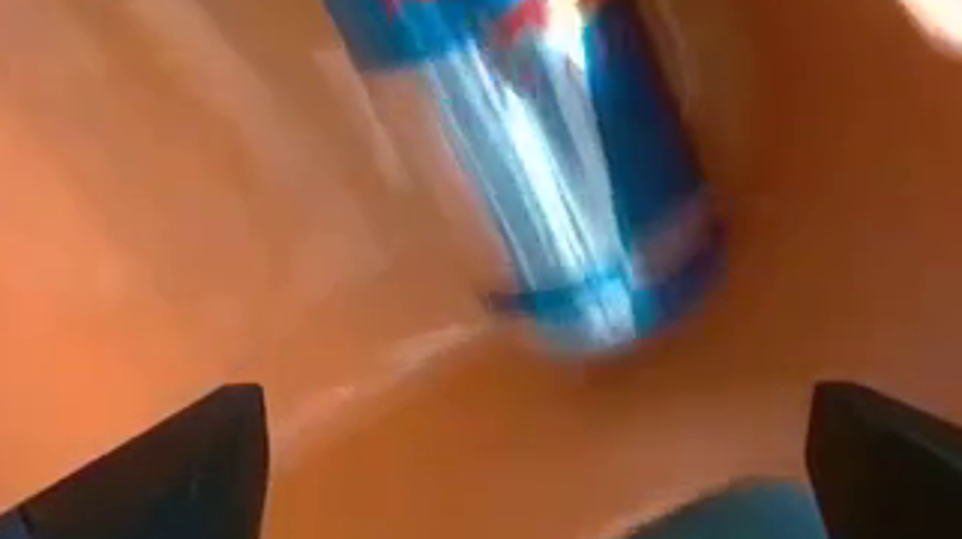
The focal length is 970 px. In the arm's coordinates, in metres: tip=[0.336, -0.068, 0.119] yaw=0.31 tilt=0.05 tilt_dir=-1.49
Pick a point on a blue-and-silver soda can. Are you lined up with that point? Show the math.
Blue-and-silver soda can: at (486, 49)
Spot straight below the gripper: (522, 191)
Gap right in the image ≈ -0.006 m
Gap up in the image ≈ 0.026 m
Image right, in the arm's axes = (cos(yaw), sin(yaw)) = (cos(0.31), sin(0.31)) = (0.952, 0.305)
Image up, in the arm's axes = (-sin(yaw), cos(yaw)) = (-0.305, 0.952)
Move = gap right × image right + gap up × image up = -0.006 × (0.952, 0.305) + 0.026 × (-0.305, 0.952) = (-0.014, 0.023) m
New position = tip + move = (0.336, -0.068) + (-0.014, 0.023) = (0.322, -0.045) m
Length of the move = √((-0.014)² + 0.023²) = 0.027 m
Lined up (within 0.02 m)? 0.027 ≥ 0.02, so no
